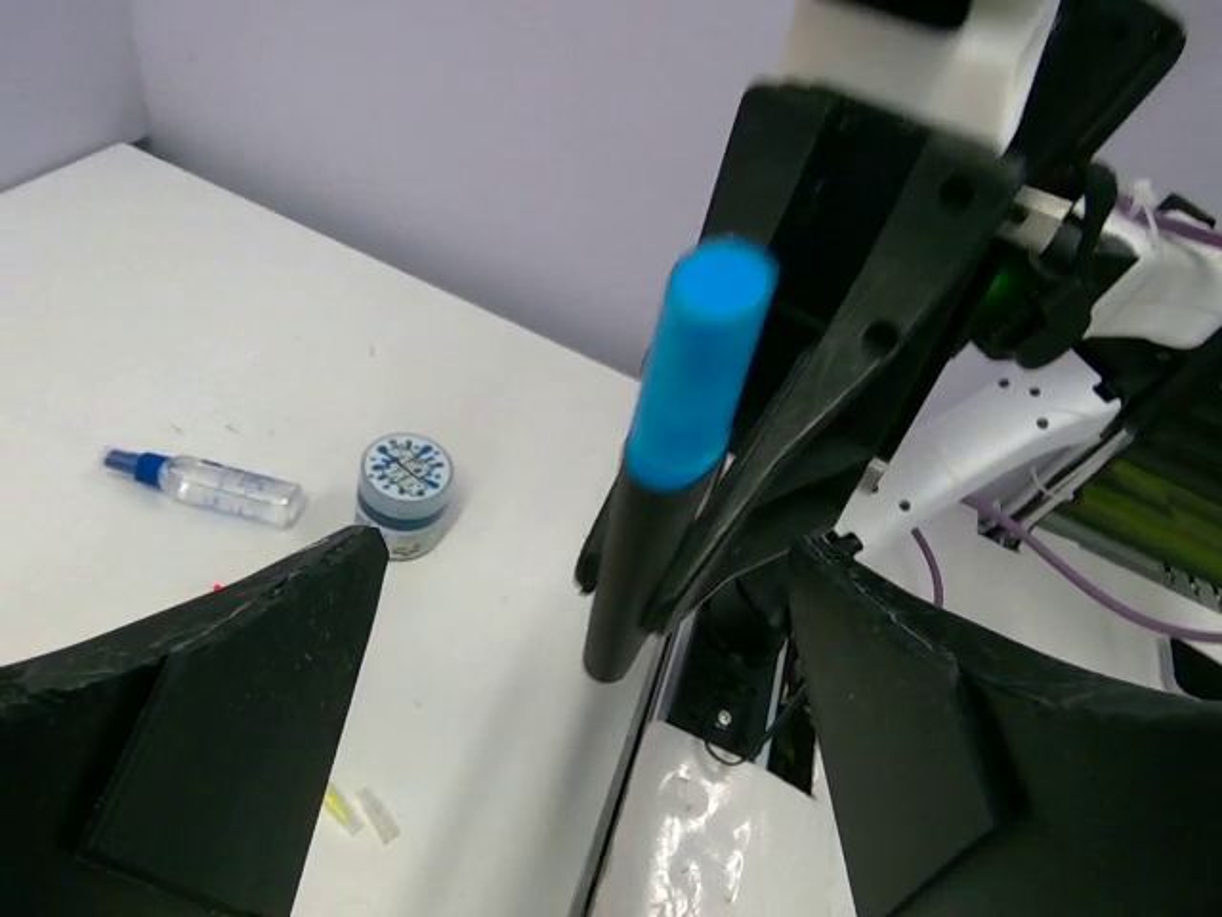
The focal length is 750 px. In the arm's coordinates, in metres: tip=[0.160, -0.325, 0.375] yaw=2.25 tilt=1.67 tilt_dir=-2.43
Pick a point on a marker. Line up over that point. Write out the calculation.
Marker: pixel (673, 449)
Spot straight below the gripper: (580, 549)
Gap right in the picture ≈ 0.006 m
Gap up in the picture ≈ -0.005 m (measured in the arm's xy plane; from this camera angle, the point appears above the landing spot)
Picture right, in the arm's axes = (cos(yaw), sin(yaw)) = (cos(2.25), sin(2.25)) = (-0.628, 0.778)
Picture up, in the arm's axes = (-sin(yaw), cos(yaw)) = (-0.778, -0.628)
Move = gap right * picture right + gap up * picture up = 0.006 * (-0.628, 0.778) + (-0.005) * (-0.778, -0.628) = (0.000, 0.008) m
Goal = tip + move = (0.160, -0.325) + (0.000, 0.008) = (0.160, -0.317) m
Distance to move = sqrt(0.000^2 + 0.008^2) = 0.008 m
Lined up to begin with (within 0.02 m)? 0.008 < 0.02, so yes
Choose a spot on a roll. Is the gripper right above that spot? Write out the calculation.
Roll: pixel (405, 493)
Spot straight below the gripper: (580, 549)
Gap right in the picture ≈ -0.054 m
Gap up in the picture ≈ 0.250 m
Picture right, in the arm's axes = (cos(yaw), sin(yaw)) = (cos(2.25), sin(2.25)) = (-0.628, 0.778)
Picture up, in the arm's axes = (-sin(yaw), cos(yaw)) = (-0.778, -0.628)
Move = gap right * picture right + gap up * picture up = -0.054 * (-0.628, 0.778) + 0.250 * (-0.778, -0.628) = (-0.161, -0.199) m
Goal = tip + move = (0.160, -0.325) + (-0.161, -0.199) = (-0.001, -0.524) m
Distance to move = sqrt((-0.161)^2 + (-0.199)^2) = 0.256 m
Lined up (within 0.02 m)? 0.256 >= 0.02, so no
